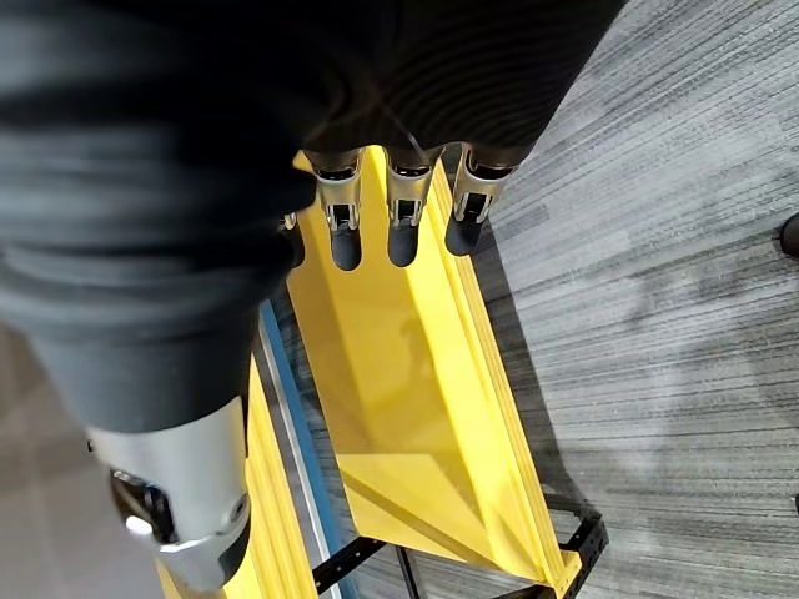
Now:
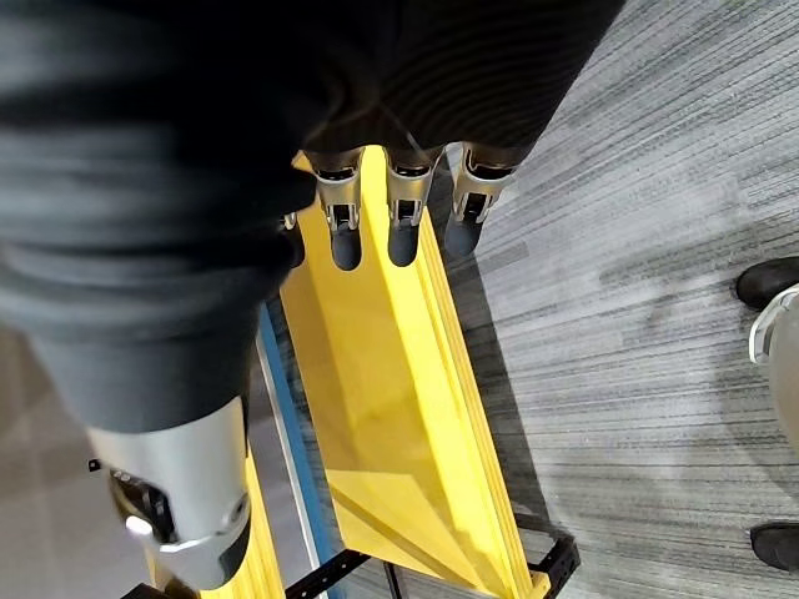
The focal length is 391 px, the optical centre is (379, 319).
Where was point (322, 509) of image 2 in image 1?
[331, 500]
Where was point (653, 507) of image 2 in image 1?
[688, 478]
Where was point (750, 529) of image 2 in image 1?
[795, 496]
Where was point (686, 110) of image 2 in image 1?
[721, 50]
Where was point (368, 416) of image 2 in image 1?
[382, 395]
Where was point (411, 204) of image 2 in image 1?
on the gripper
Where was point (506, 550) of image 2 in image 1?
[537, 531]
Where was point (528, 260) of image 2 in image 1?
[549, 223]
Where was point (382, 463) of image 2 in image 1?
[398, 444]
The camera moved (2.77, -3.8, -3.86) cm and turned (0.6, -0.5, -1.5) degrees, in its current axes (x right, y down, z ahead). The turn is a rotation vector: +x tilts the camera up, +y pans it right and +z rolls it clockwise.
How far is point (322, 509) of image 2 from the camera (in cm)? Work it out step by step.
Same point in image 1: (331, 500)
Lens distortion: small
Without the rotation = (331, 500) rotated by (-0.6, 0.5, 1.5) degrees = (329, 504)
Shift in x = 329 - 322 = 7 px, too small to triangulate
Depth by eye ~ 122.3 cm
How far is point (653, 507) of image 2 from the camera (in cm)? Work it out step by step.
Same point in image 1: (688, 478)
Lens distortion: small
Without the rotation = (688, 478) rotated by (-0.6, 0.5, 1.5) degrees = (691, 492)
Shift in x = 691 - 653 = 38 px
Pixels from centre = 691 - 379 = 312 px
Depth = (focal length * move right - pixels from centre * move ahead) / shift = (391 * 2.77 - 312 * (-3.86)) / 38 = (1083.07 - (-1204.32)) / 38 = 2287.39 / 38 = 60.2 cm
